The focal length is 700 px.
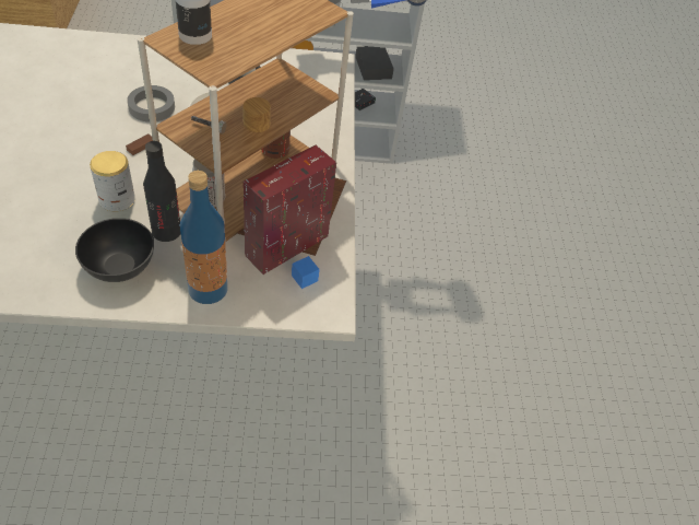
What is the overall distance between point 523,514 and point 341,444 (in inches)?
21.91

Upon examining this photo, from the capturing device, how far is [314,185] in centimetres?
130.6

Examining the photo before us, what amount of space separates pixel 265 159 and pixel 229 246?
0.27 metres

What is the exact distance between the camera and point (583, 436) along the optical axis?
2157mm

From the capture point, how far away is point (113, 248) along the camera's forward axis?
4.549ft

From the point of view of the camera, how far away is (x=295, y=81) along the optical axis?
1477 mm

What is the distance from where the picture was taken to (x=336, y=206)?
153.3cm

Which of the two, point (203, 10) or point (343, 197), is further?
point (343, 197)

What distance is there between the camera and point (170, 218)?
4.511 ft

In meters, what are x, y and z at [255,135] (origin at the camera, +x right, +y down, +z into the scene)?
(-0.184, -0.248, 1.357)

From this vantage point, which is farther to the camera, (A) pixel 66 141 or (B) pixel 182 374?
(B) pixel 182 374

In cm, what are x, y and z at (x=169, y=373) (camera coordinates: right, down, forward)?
(-55.6, 34.3, 215.2)

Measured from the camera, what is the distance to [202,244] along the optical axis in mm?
1198

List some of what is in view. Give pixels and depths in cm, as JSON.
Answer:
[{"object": "bottle", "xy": [161, 196], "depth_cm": 132.0}, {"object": "bowl", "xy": [115, 249], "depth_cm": 138.7}]

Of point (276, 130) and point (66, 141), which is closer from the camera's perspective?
point (276, 130)

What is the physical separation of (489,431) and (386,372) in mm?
368

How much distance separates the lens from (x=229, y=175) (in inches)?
61.07

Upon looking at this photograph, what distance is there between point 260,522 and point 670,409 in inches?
53.10
